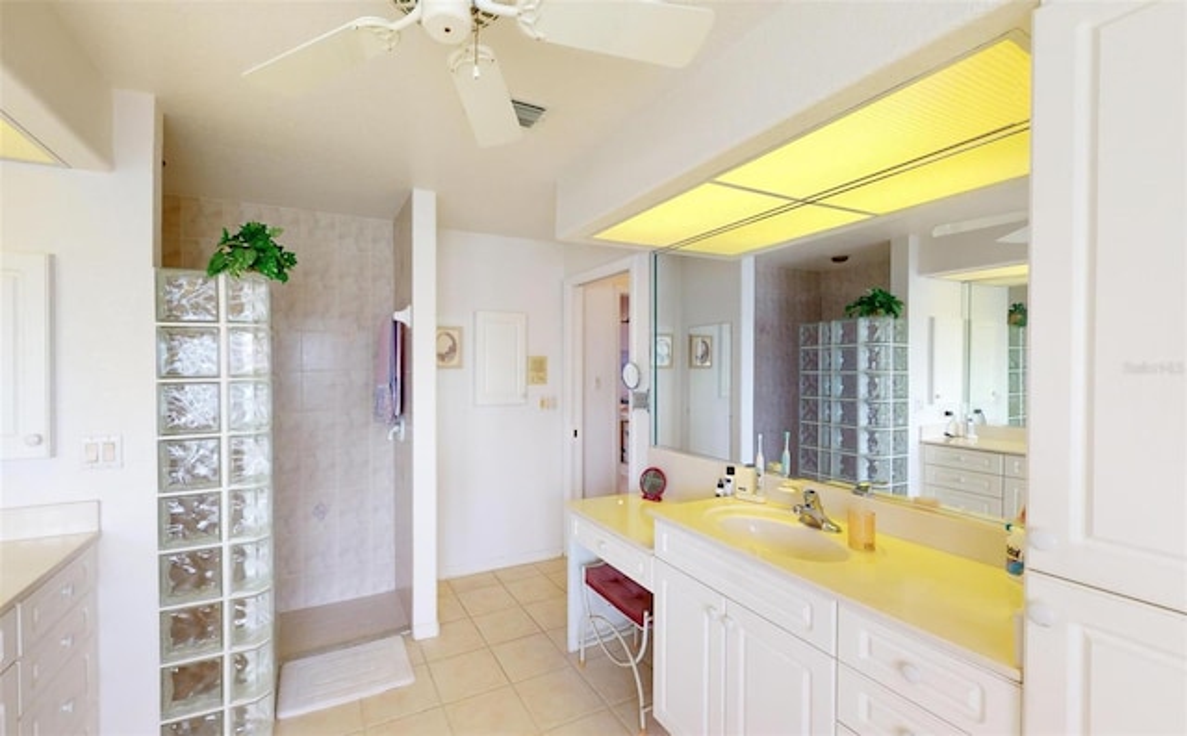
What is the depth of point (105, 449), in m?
1.848
